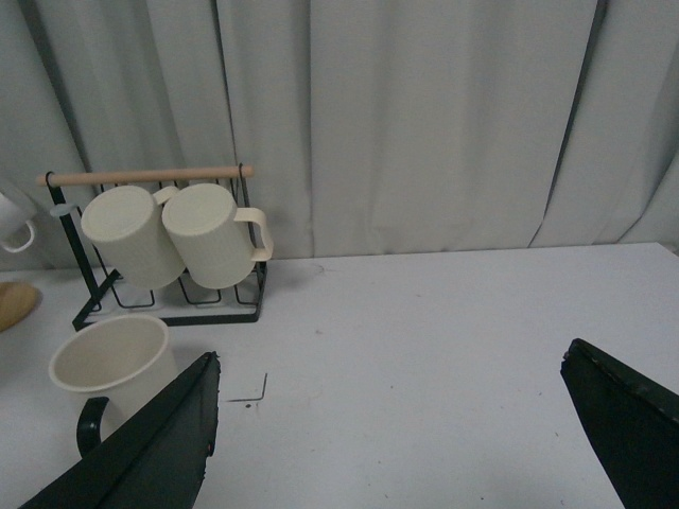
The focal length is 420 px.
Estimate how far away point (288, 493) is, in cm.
33.7
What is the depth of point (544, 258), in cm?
64.1
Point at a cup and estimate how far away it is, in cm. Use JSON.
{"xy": [204, 222], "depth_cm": 42.5}
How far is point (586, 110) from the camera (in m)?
0.51
